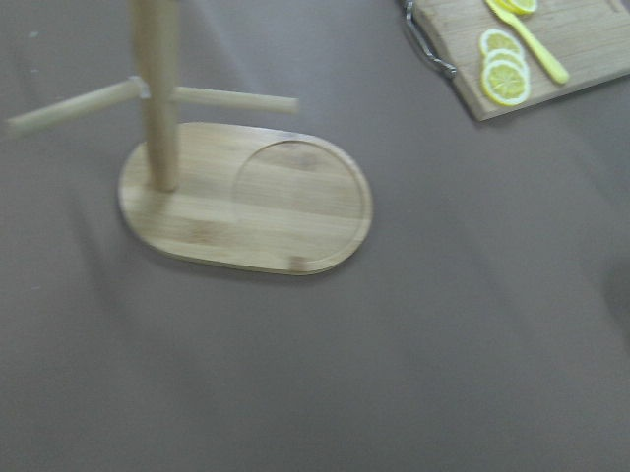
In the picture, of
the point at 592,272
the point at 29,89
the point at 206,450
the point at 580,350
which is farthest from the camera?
the point at 592,272

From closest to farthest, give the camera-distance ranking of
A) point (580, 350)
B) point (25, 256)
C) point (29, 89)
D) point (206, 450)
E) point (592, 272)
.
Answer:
point (206, 450), point (25, 256), point (29, 89), point (580, 350), point (592, 272)

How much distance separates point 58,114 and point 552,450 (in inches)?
17.17

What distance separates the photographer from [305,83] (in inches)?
18.64

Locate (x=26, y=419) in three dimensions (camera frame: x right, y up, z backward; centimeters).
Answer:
(-19.5, -12.2, -30.6)

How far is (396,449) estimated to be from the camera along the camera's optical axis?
0.355 meters

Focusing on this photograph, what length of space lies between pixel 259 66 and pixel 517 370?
0.381 metres

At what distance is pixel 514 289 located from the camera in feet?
1.430

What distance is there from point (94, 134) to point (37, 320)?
16.4 centimetres

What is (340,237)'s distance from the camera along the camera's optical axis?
1.327 ft

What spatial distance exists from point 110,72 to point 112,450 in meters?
0.325

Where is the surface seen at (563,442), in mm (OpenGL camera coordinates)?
(211, -174, -389)

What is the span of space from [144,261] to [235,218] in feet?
0.264

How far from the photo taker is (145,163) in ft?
1.272

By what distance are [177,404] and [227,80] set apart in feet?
0.993

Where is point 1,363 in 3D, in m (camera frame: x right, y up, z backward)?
(-0.218, -0.086, -0.316)

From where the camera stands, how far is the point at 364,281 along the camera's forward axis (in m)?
0.402

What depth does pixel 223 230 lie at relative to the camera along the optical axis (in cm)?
38.1

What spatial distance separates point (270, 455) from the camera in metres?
0.333

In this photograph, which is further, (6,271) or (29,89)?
(29,89)

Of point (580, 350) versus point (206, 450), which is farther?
point (580, 350)

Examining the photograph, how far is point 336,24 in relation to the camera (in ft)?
1.690

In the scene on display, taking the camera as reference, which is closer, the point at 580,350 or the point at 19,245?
the point at 19,245
